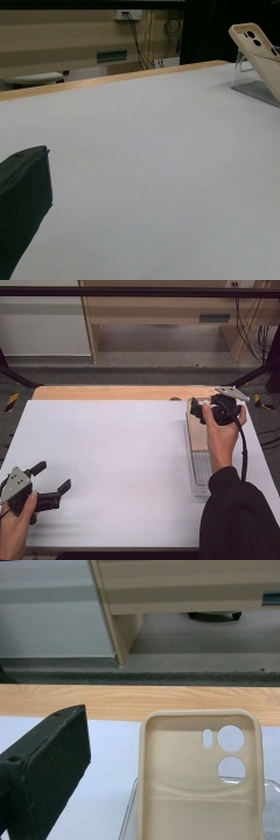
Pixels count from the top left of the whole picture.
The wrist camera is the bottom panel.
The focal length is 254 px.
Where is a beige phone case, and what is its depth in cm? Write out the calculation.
Location: (199, 787)
Endpoints: (139, 774), (263, 774)
Size in the image = 263 − 139 = 124 px
Real size ≈ 8.1 cm
Depth = focal length × real size / size in the image = 254 × 8.1 / 124 = 16.6 cm
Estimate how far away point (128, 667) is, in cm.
153.9
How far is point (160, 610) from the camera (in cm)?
131.7
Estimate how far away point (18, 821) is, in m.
0.06
